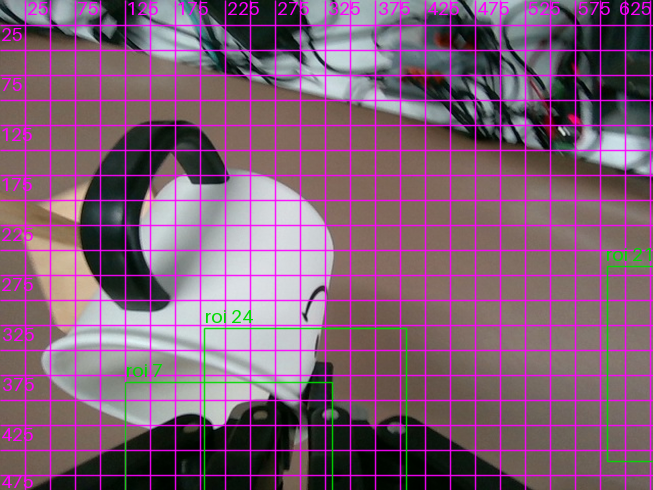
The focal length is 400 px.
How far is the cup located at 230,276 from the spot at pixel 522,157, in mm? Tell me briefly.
Somewhere around 511 mm.
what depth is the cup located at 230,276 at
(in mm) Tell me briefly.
Close to 128 mm.
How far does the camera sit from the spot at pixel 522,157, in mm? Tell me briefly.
527 mm from the camera.
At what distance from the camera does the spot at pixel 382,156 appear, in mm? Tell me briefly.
Looks like 520 mm.
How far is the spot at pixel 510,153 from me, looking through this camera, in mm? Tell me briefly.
It's roughly 527 mm from the lens.
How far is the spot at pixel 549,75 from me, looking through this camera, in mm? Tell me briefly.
Close to 548 mm.
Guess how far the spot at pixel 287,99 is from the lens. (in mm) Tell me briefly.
Maybe 528 mm.
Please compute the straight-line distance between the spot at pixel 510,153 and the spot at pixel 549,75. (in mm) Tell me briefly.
approx 134 mm
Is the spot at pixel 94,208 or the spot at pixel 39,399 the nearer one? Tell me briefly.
That would be the spot at pixel 94,208.
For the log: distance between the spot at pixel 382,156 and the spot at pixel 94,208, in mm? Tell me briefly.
455 mm
